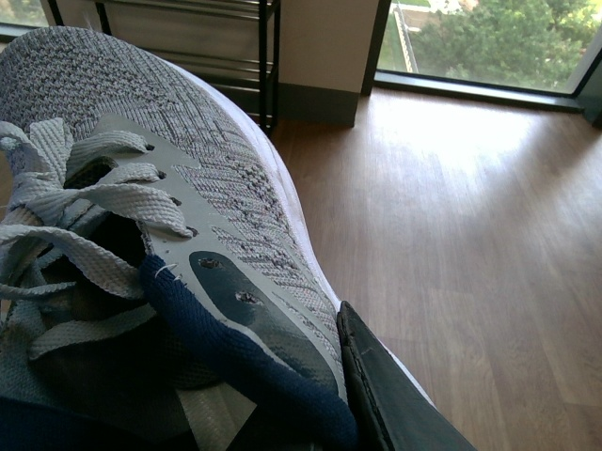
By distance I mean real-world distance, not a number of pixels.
direct distance pixel (249, 305)–pixel (310, 285): 2.3 cm
pixel (195, 287) depth (from camera): 6.8 cm
distance from camera to pixel (250, 211): 10.7 cm
depth diff pixel (451, 231) - pixel (275, 315): 82.4 cm
pixel (310, 285) distance from viewpoint: 9.0 cm
3D distance between pixel (507, 236) and pixel (275, 315): 97.1 cm
pixel (249, 305) depth from viewpoint: 7.1 cm
